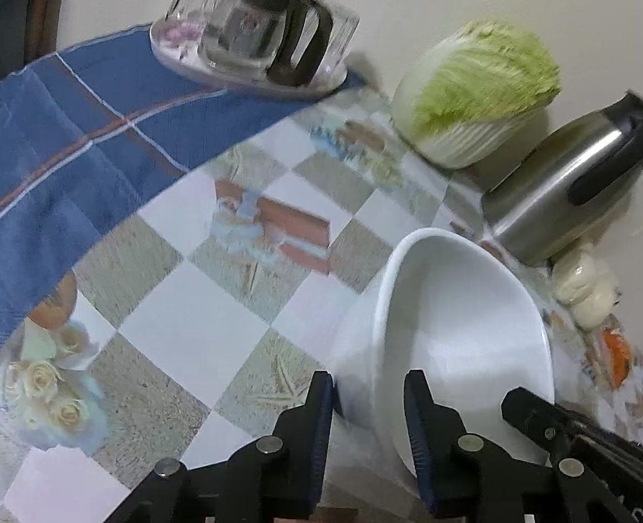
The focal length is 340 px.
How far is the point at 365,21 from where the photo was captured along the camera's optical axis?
41.9 centimetres

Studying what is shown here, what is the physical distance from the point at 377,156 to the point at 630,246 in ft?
1.553

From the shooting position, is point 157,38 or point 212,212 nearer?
point 212,212

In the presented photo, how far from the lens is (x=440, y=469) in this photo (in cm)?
6.4

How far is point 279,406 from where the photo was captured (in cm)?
17.0

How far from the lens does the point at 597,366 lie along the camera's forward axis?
34.9 centimetres

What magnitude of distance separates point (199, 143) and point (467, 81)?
267 mm

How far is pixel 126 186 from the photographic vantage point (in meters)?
0.201

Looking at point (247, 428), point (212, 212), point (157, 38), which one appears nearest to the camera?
point (247, 428)

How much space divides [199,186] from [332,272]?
11.5 centimetres

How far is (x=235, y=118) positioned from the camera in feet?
0.939

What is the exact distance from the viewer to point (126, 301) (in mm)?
164

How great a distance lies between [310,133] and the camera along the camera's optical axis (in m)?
0.319

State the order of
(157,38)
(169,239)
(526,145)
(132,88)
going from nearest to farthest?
(169,239) < (132,88) < (157,38) < (526,145)

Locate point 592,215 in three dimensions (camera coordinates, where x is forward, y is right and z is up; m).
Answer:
(0.313, 0.327, 0.066)

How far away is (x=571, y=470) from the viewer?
0.051 meters

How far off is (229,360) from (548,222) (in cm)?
38.0

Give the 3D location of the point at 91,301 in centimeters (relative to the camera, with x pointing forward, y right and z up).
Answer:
(15.5, -12.9, -1.8)

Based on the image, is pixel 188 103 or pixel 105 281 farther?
pixel 188 103

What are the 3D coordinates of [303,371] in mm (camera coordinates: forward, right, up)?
(188, -11, -63)

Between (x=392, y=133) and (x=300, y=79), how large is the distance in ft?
0.456

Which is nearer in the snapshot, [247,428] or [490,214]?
[247,428]
